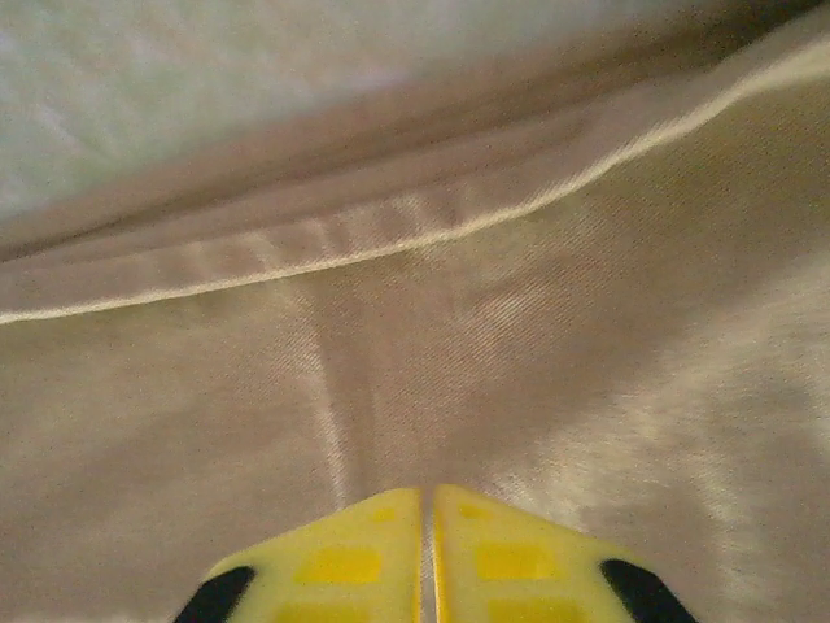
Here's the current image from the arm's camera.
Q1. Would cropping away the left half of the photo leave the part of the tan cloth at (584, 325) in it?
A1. yes

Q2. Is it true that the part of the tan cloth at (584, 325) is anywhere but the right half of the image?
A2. no

